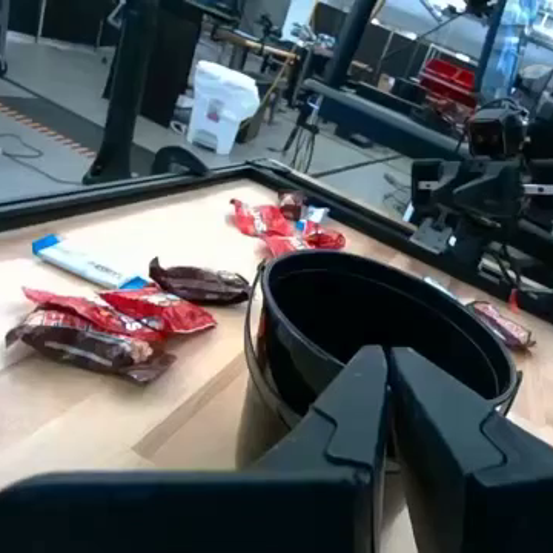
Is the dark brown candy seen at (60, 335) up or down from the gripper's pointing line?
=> Down.
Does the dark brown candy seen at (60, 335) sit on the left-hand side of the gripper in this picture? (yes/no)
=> yes
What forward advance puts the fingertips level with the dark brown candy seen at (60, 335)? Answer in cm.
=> Roughly 17.7 cm.
